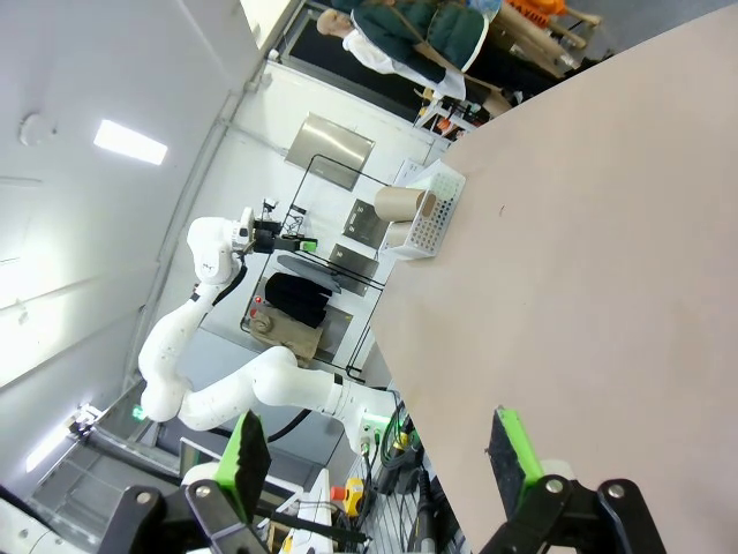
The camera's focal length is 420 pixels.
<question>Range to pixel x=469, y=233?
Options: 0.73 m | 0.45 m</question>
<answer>0.73 m</answer>
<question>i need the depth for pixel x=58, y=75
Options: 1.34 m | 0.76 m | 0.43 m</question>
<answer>1.34 m</answer>
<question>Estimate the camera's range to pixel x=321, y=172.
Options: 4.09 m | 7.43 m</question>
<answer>4.09 m</answer>
